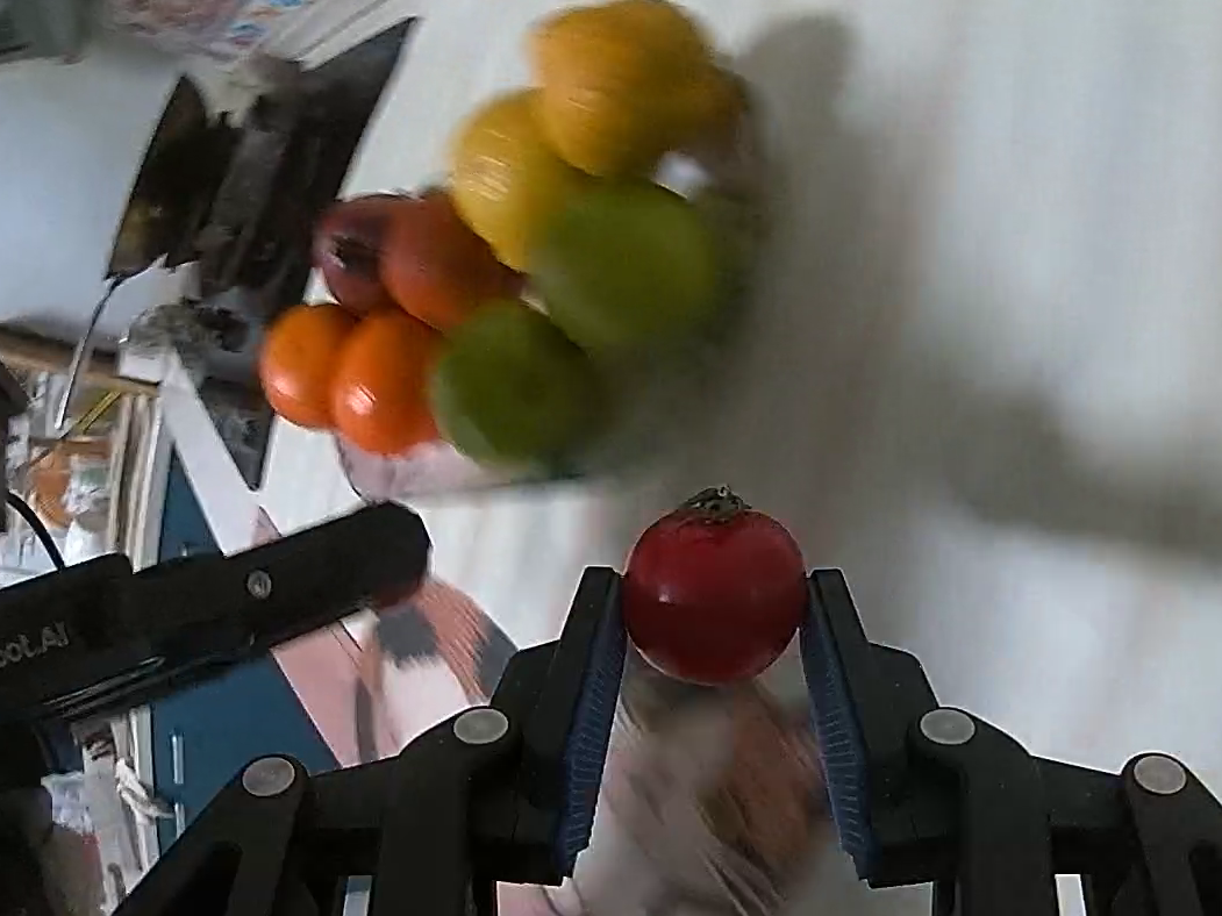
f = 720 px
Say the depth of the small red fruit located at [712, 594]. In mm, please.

110

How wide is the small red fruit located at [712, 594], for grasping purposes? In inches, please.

1.2

